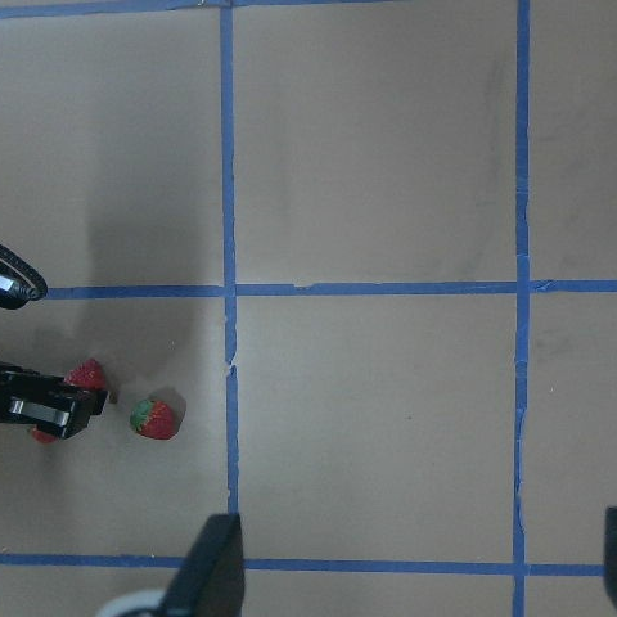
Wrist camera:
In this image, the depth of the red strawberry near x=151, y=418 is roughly 0.480 metres.
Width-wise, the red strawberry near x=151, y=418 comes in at 0.035 metres.
